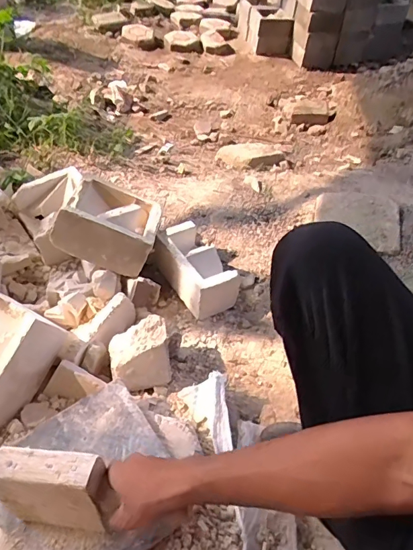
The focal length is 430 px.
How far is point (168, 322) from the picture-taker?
36.47 inches

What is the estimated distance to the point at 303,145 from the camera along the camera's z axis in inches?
72.97

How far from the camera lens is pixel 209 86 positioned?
7.487 ft

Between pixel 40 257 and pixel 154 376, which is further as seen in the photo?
pixel 40 257

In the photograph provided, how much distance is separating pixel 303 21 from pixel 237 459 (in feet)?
8.245

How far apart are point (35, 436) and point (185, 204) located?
0.688 meters

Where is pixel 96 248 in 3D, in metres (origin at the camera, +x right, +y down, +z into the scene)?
(-0.229, -0.055, 0.892)

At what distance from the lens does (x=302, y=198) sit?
4.055ft

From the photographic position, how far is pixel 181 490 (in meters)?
0.457

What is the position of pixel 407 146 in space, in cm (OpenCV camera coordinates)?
(72.2, -46.4, 157.2)

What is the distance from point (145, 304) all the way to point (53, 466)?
17.17 inches

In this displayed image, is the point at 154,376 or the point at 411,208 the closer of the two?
the point at 154,376

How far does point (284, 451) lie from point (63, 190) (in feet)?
2.926

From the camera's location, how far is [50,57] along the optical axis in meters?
2.263

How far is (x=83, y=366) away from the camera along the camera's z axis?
0.776 meters

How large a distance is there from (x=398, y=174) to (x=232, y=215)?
58.1cm

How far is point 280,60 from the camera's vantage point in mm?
2496

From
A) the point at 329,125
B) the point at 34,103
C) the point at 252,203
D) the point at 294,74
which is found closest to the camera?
the point at 252,203

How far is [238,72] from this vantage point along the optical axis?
2.406 meters

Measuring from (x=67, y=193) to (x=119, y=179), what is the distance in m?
0.209

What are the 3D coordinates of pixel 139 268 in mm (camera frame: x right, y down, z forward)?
(-144, -14, 920)

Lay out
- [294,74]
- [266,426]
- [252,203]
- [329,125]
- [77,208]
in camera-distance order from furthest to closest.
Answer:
[294,74]
[329,125]
[252,203]
[77,208]
[266,426]

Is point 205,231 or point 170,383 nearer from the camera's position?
point 170,383
